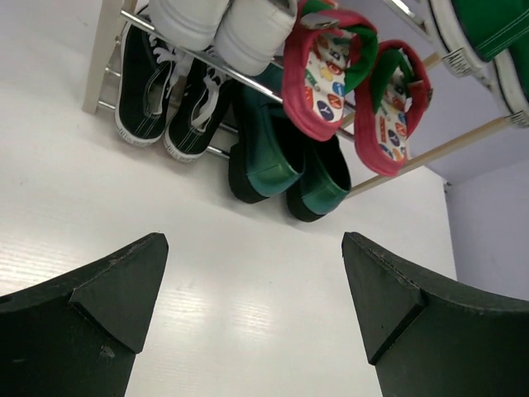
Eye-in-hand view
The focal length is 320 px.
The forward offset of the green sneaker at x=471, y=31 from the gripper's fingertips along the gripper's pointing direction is twenty centimetres.
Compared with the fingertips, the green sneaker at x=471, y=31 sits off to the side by eighteen centimetres to the right.
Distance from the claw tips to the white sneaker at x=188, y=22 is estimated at twenty-six centimetres.
